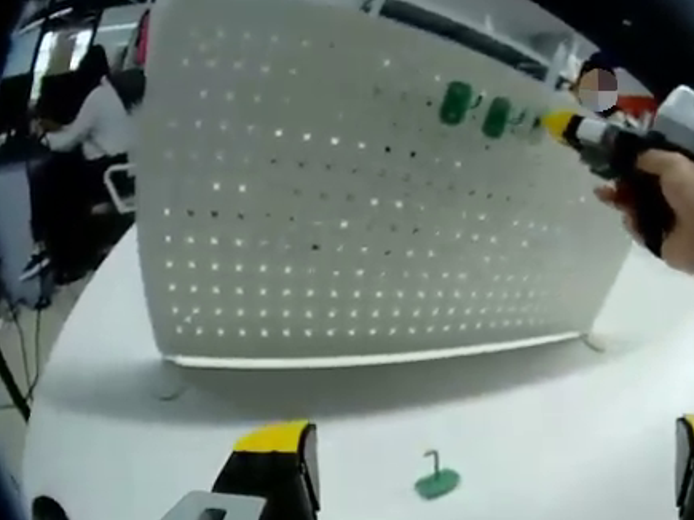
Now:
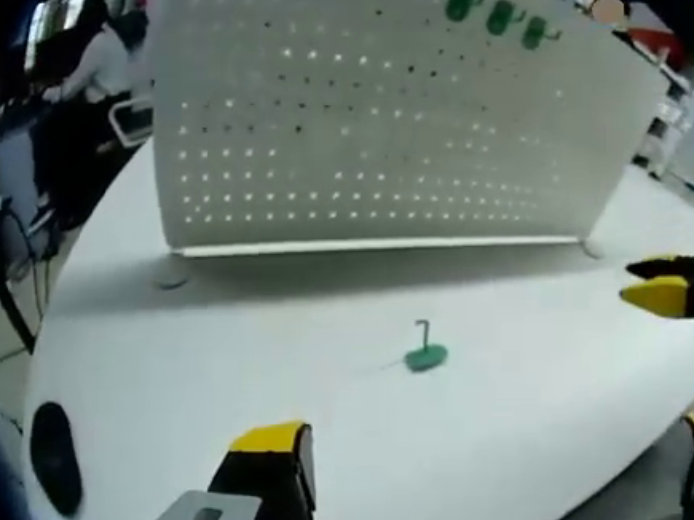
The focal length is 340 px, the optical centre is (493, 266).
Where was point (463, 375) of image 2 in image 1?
[478, 496]
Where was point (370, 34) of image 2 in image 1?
[362, 140]
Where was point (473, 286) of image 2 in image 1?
[480, 398]
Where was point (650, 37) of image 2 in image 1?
[631, 103]
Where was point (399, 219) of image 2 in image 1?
[400, 333]
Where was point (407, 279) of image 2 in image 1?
[412, 396]
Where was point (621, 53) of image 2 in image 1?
hidden
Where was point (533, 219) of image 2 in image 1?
[536, 319]
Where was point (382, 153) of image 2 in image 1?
[379, 269]
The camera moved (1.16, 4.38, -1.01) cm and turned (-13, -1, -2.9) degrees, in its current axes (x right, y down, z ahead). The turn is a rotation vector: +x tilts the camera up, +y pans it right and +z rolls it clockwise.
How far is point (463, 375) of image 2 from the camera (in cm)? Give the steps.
Same point in image 1: (478, 496)
Lens distortion: too large to triangulate
Depth ≈ 32.5 cm
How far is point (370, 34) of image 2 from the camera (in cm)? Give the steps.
Same point in image 1: (362, 140)
Lens distortion: too large to triangulate
Depth ≈ 25.3 cm
